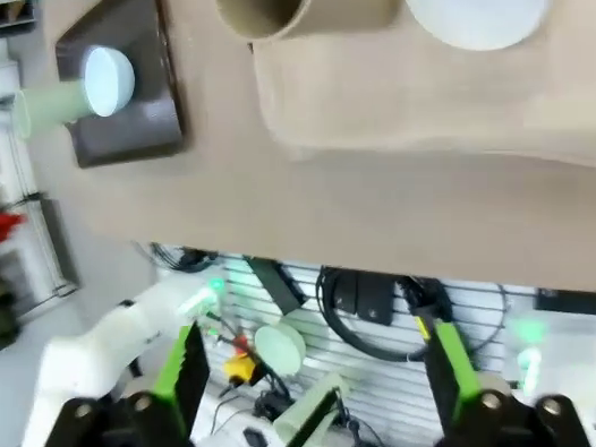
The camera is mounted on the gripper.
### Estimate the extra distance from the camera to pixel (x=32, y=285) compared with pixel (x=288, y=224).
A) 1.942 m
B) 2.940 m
B) 2.940 m

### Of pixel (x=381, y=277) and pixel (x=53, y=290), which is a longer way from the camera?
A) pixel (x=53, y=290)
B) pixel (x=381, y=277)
A) pixel (x=53, y=290)

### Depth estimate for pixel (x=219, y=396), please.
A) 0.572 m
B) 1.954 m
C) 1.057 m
C) 1.057 m

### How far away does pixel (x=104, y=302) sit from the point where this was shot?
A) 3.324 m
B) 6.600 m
A) 3.324 m

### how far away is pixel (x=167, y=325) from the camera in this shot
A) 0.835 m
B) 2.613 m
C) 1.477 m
A) 0.835 m

